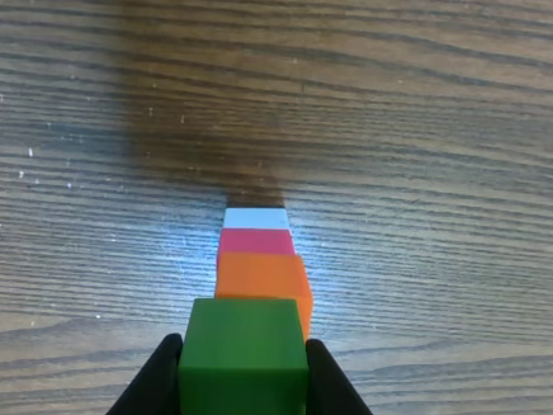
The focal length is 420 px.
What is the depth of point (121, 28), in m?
0.154
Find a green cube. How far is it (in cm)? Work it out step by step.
Position in the image: (242, 369)
Edges: (178, 377), (307, 377)
Apparent size = 307 - 178 = 129 px
Actual size ~ 2.4 cm
Depth = focal length * actual size / apparent size = 420 * 2.4 / 129 = 7.8 cm
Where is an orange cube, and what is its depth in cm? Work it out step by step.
Position in the image: (254, 274)
Edges: (216, 289), (311, 298)
Apparent size = sqrt((311 - 216)**2 + (298 - 289)**2) = 95 px
Actual size ~ 2.5 cm
Depth = focal length * actual size / apparent size = 420 * 2.5 / 95 = 11.1 cm
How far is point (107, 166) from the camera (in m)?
0.172
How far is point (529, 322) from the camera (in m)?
0.198
